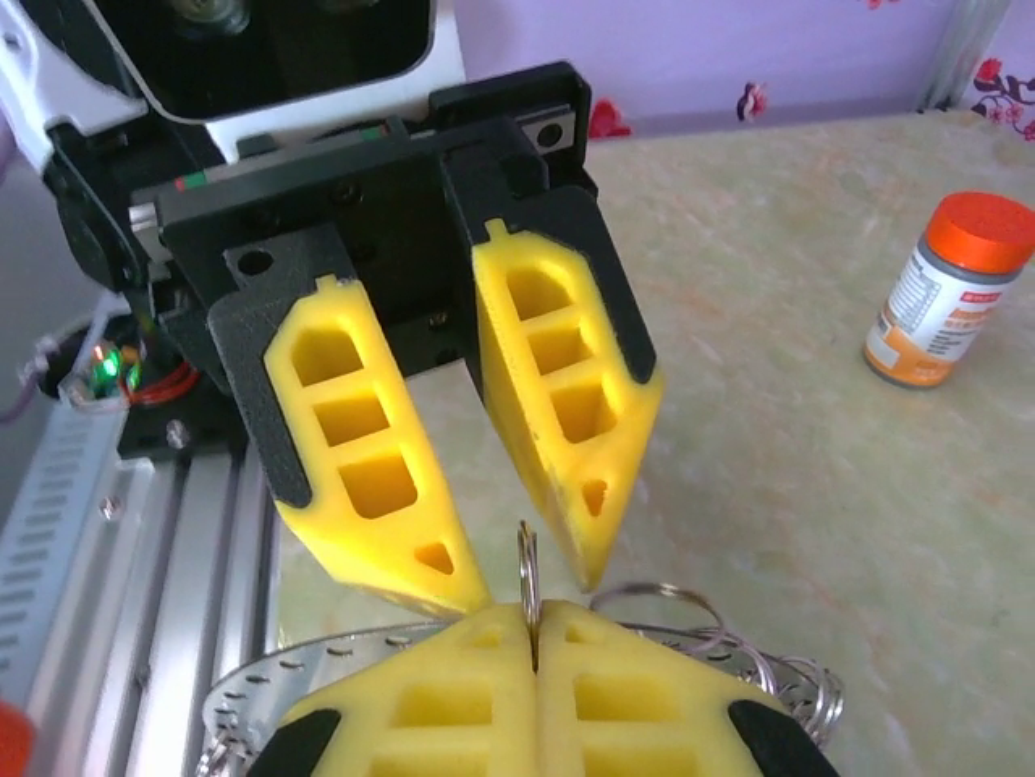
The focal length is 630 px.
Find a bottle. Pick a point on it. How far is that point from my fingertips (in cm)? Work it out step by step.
Where the fingertips would meet: pixel (533, 636), depth ≈ 9.3 cm
Bottle: pixel (975, 246), depth ≈ 32.1 cm
Forward = object depth − fingertip depth = 32.1 − 9.3 = 22.8 cm
Right of the fingertips ≈ 23.2 cm
Down from the fingertips ≈ -11.0 cm
Straight-line distance = √(forward² + right² + down²) = √(22.8² + 23.2² + (-11.0)²) = 34.3 cm
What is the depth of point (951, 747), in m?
0.26
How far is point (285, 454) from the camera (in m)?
0.10
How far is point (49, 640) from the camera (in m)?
0.29
